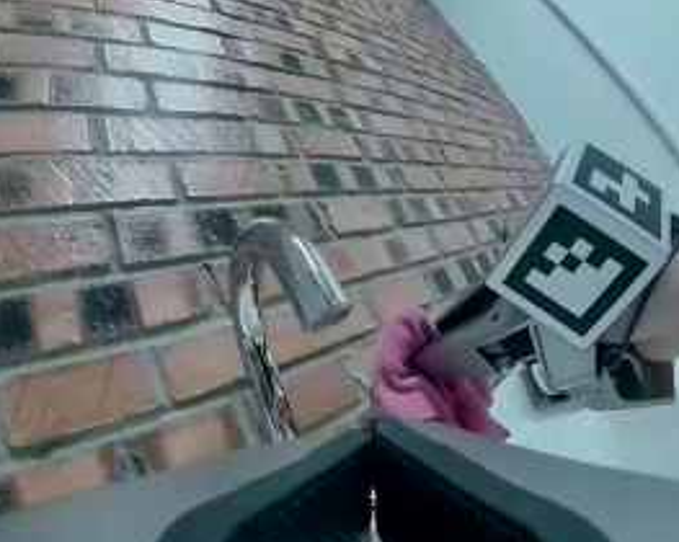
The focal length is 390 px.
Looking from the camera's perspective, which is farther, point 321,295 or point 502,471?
point 321,295

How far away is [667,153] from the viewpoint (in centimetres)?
99.5

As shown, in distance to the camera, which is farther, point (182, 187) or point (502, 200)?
point (502, 200)

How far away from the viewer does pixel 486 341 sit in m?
0.223

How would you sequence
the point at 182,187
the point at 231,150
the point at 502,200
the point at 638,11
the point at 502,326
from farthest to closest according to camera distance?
the point at 638,11 > the point at 502,200 > the point at 231,150 > the point at 182,187 > the point at 502,326

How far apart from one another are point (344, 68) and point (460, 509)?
75.8 cm

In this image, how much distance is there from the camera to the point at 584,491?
0.064 meters

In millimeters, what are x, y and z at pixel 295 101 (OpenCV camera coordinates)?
(-68, -254, 550)

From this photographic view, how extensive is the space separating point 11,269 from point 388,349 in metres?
0.298

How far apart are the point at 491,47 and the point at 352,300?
1.480 meters

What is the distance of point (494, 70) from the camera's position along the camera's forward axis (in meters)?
1.404

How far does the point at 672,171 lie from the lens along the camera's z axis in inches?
39.20

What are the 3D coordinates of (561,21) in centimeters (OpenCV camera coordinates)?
(83.5, -93.9, 116.0)

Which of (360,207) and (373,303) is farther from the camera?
(360,207)

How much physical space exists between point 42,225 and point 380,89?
0.656m

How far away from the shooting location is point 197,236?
1.201ft

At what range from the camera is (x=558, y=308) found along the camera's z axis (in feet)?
0.574

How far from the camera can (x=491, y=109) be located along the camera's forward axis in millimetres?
1150

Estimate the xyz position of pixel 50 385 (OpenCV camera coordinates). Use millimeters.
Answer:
(-207, 85, 244)

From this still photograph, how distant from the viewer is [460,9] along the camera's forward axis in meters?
1.451

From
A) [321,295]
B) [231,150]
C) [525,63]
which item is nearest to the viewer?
[321,295]

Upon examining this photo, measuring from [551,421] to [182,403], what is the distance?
0.417m

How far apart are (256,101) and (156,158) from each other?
18.8cm
